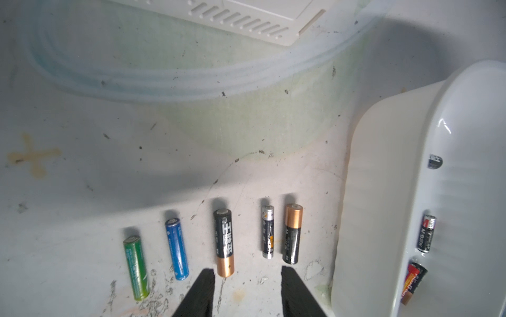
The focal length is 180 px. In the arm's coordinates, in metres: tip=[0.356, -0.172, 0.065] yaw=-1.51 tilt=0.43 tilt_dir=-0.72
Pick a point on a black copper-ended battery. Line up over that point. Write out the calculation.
Black copper-ended battery: at (222, 215)
Where the gripper would land: (231, 231)
Offset right in the image ≈ -0.006 m
Offset up in the image ≈ 0.011 m
Image right, in the arm's axes = (cos(yaw), sin(yaw)) = (cos(-1.51), sin(-1.51)) = (0.061, -0.998)
Image up, in the arm's axes = (-sin(yaw), cos(yaw)) = (0.998, 0.061)
Move = offset right × image right + offset up × image up = -0.006 × (0.061, -0.998) + 0.011 × (0.998, 0.061) = (0.011, 0.007) m
Target = tip + move = (0.356, -0.172) + (0.011, 0.007) = (0.367, -0.165) m
Distance to move = √(0.011² + 0.007²) = 0.013 m
Lined up already (within 0.02 m)? 0.013 < 0.02, so yes
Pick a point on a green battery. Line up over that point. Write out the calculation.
Green battery: at (132, 246)
Where the gripper would land: (231, 231)
Offset right in the image ≈ -0.066 m
Offset up in the image ≈ -0.003 m
Image right, in the arm's axes = (cos(yaw), sin(yaw)) = (cos(-1.51), sin(-1.51)) = (0.061, -0.998)
Image up, in the arm's axes = (-sin(yaw), cos(yaw)) = (0.998, 0.061)
Move = offset right × image right + offset up × image up = -0.066 × (0.061, -0.998) + (-0.003) × (0.998, 0.061) = (-0.007, 0.066) m
Target = tip + move = (0.356, -0.172) + (-0.007, 0.066) = (0.349, -0.106) m
Distance to move = √((-0.007)² + 0.066²) = 0.066 m
Lined up already (within 0.02 m)? 0.066 ≥ 0.02, so no
